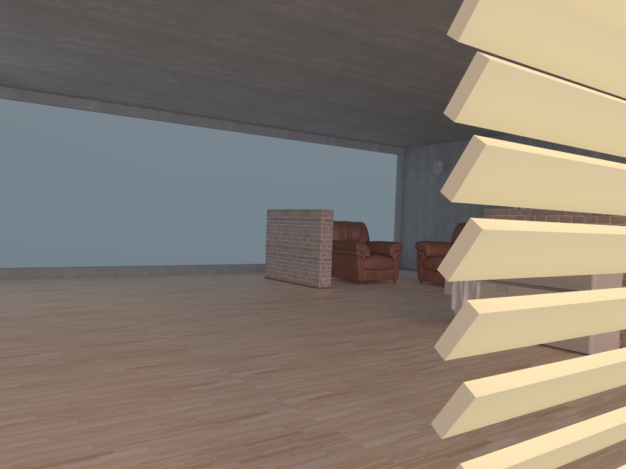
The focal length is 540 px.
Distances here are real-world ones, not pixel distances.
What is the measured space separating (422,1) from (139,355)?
309cm

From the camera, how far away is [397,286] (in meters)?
7.78

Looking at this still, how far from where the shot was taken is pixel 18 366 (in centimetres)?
305

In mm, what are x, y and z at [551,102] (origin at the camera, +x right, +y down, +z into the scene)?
(210, -117, 478)

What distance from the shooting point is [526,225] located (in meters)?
0.46

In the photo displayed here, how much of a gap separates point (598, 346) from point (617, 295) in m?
3.76

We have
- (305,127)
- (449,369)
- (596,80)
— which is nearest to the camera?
(596,80)

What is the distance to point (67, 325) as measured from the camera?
13.8 feet

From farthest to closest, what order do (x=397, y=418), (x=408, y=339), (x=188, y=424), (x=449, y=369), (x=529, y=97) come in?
(x=408, y=339), (x=449, y=369), (x=397, y=418), (x=188, y=424), (x=529, y=97)

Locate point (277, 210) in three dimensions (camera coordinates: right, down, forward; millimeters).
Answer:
(-532, -359, 8061)

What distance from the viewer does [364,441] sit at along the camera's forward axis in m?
2.16

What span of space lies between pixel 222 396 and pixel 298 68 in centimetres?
392

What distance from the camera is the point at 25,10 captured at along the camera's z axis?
4.30 meters

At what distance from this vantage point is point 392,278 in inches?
325

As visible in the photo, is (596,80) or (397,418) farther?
(397,418)

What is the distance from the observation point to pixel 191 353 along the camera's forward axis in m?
3.49

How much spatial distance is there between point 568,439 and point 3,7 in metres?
5.00

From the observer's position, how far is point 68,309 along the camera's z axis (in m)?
4.95

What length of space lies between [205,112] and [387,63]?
3.63 metres

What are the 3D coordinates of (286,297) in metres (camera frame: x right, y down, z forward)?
(-0.31, 0.73, 6.28)

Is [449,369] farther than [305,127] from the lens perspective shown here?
No

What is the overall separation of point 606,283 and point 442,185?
6.50 m
